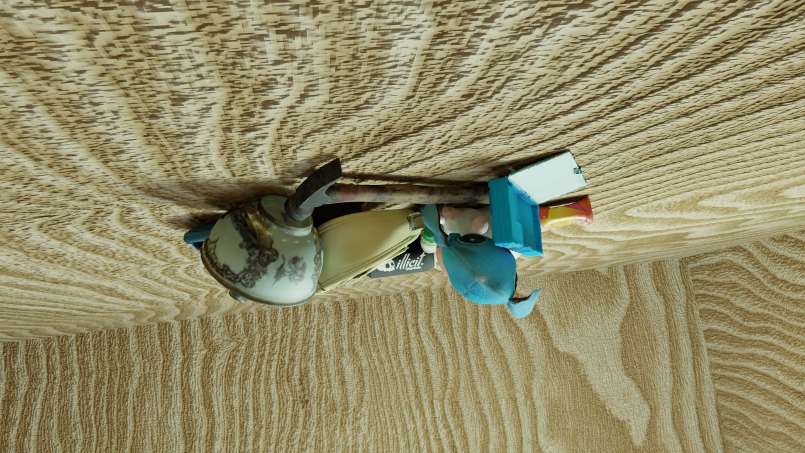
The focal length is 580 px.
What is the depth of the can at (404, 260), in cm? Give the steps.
Opposite edges: (368, 276), (421, 236)
True size ≈ 13.9 cm
Apparent size = √((421 − 368)² + (276 − 236)²) = 66 px
Distance = focal length × true size ÷ apparent size = 580 × 13.9 ÷ 66 = 122.2 cm
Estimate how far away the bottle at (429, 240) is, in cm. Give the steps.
Opposite edges: (424, 227), (434, 253)
True size ≈ 5.2 cm
Apparent size = √((434 − 424)² + (253 − 227)²) = 28 px
Distance = focal length × true size ÷ apparent size = 580 × 5.2 ÷ 28 = 107.7 cm
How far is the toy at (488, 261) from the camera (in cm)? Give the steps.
Opposite edges: (421, 212), (540, 292)
True size ≈ 22.2 cm
Apparent size = √((540 − 421)² + (292 − 212)²) = 143 px
Distance = focal length × true size ÷ apparent size = 580 × 22.2 ÷ 143 = 90.0 cm
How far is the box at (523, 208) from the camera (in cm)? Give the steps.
Opposite edges: (539, 161), (538, 255)
True size ≈ 13.8 cm
Apparent size = √((539 − 538)² + (255 − 161)²) = 94 px
Distance = focal length × true size ÷ apparent size = 580 × 13.8 ÷ 94 = 85.1 cm
